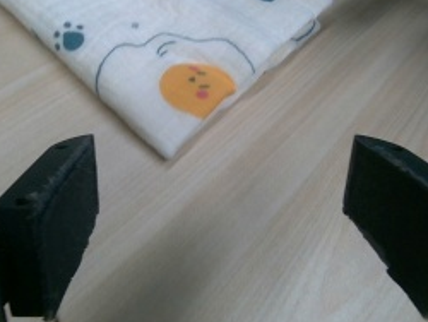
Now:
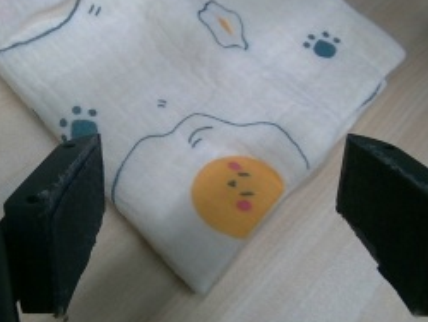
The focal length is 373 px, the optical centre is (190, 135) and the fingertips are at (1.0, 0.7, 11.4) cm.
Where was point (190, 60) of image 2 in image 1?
out of view
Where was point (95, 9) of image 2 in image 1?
out of view
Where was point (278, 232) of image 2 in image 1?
[232, 123]
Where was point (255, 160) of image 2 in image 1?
[211, 66]
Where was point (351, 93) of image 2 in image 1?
[289, 24]
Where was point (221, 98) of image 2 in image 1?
[182, 22]
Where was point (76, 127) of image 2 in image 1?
[66, 37]
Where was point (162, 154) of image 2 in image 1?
[136, 58]
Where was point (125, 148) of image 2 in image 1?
[106, 49]
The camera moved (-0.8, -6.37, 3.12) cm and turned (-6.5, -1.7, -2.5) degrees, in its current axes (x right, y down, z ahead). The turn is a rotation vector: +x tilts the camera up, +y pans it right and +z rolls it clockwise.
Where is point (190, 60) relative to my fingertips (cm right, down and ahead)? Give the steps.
In image 1: out of view, so can't triangulate
Depth: about 15.5 cm
Right of the camera = (x - centre x) * depth / focal length = (190 - 190) * 15.5 / 373 = 0.0 cm
Down from the camera = (y - centre y) * depth / focal length = (60 - 135) * 15.5 / 373 = -3.1 cm
From the fingertips = (right, down, depth) - fingertips = (0.0, -3.1, 15.5) - (1.0, 0.7, 11.4) = (-1.0, -3.8, 4.1) cm
Between the fingers? no
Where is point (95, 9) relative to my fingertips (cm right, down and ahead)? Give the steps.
In image 1: out of view, so can't triangulate
Depth: about 15.6 cm
Right of the camera = (x - centre x) * depth / focal length = (95 - 190) * 15.6 / 373 = -4.0 cm
Down from the camera = (y - centre y) * depth / focal length = (9 - 135) * 15.6 / 373 = -5.3 cm
From the fingertips = (right, down, depth) - fingertips = (-4.0, -5.3, 15.6) - (1.0, 0.7, 11.4) = (-5.0, -6.0, 4.2) cm
Between the fingers? no
